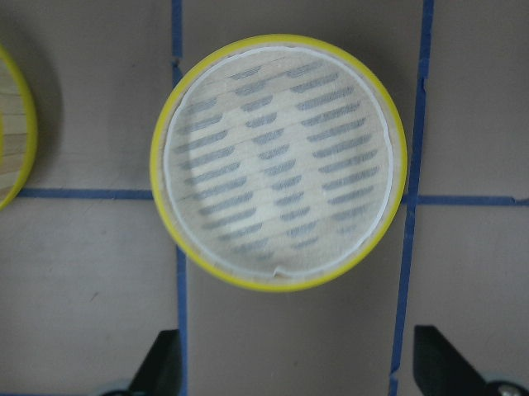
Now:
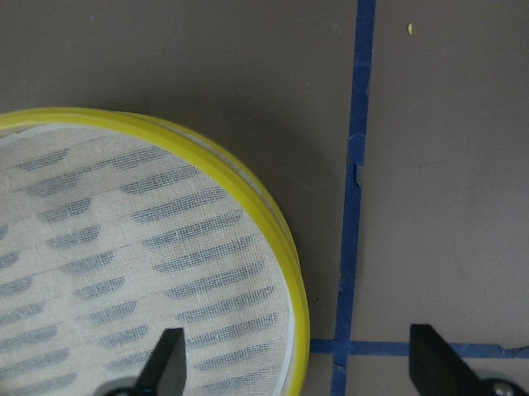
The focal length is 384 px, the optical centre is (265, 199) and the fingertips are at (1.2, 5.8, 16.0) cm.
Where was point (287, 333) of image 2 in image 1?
[386, 179]
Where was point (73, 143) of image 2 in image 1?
[265, 61]
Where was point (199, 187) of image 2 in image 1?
[337, 87]
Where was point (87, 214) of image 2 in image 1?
[270, 105]
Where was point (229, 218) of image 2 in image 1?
[353, 106]
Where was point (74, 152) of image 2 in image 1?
[265, 67]
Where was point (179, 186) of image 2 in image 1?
[325, 86]
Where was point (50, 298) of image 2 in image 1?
[245, 158]
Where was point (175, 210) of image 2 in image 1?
[322, 102]
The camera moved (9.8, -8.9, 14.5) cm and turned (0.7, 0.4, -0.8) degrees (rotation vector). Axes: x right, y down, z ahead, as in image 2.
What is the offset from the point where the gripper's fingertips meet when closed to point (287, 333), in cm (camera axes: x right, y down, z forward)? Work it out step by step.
Same point in image 1: (386, 179)
Lens distortion: small
Corrected for the turn = (386, 179) rotated by (-0.7, -0.4, 0.8) degrees = (383, 185)
Parallax in y = 185 - 333 = -148 px
Pixels from centre = 185 - 199 = -14 px
Depth = (focal length * move down - pixels from centre * move ahead) / parallax = (384 * (-8.9) - (-14) * 14.5) / (-148) = (-3417.6 - (-203)) / (-148) = -3214.6 / (-148) = 21.7 cm
Right of the camera = (x - centre x) * depth / focal length = (287 - 265) * 21.7 / 384 = 1.2 cm
Down from the camera = (y - centre y) * depth / focal length = (333 - 199) * 21.7 / 384 = 7.6 cm
From the fingertips = (right, down, depth) - fingertips = (1.2, 7.6, 21.7) - (1.2, 5.8, 16.0) = (0.0, 1.8, 5.7) cm
If I closed now, would that point be between the fingertips? no
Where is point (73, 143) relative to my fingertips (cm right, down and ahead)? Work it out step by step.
Same point in image 1: (265, 61)
Lens distortion: small
Corrected for the turn = (265, 61) rotated by (-0.7, -0.4, 0.8) degrees = (264, 66)
Parallax in x = 264 - 73 = 191 px
Pixels from centre = 264 - 265 = -1 px
Depth = (focal length * move right - pixels from centre * move ahead) / parallax = (384 * 9.8 - (-1) * 14.5) / 191 = (3763.2 - (-14.5)) / 191 = 3777.7 / 191 = 19.8 cm
Right of the camera = (x - centre x) * depth / focal length = (73 - 265) * 19.8 / 384 = -9.9 cm
Down from the camera = (y - centre y) * depth / focal length = (143 - 199) * 19.8 / 384 = -2.9 cm
From the fingertips = (right, down, depth) - fingertips = (-9.9, -2.9, 19.8) - (1.2, 5.8, 16.0) = (-11.1, -8.7, 3.8) cm
If I closed now, would that point be between the fingertips? no
